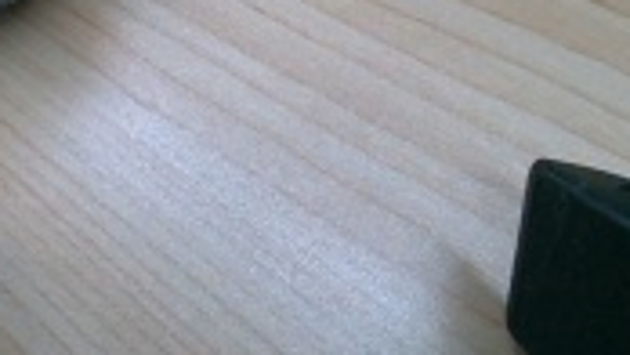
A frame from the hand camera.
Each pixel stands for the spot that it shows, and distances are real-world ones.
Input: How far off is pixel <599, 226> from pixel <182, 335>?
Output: Around 2.0 inches.
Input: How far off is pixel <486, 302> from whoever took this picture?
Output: Around 4.4 inches.
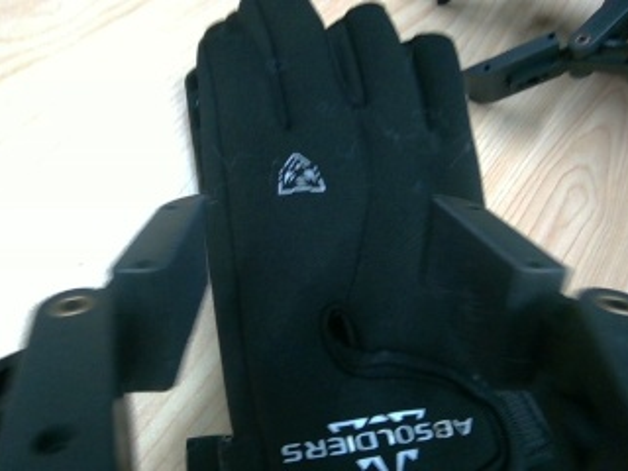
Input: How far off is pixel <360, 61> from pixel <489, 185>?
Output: Around 3.2 inches.
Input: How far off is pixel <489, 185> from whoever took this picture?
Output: Around 7.9 inches.
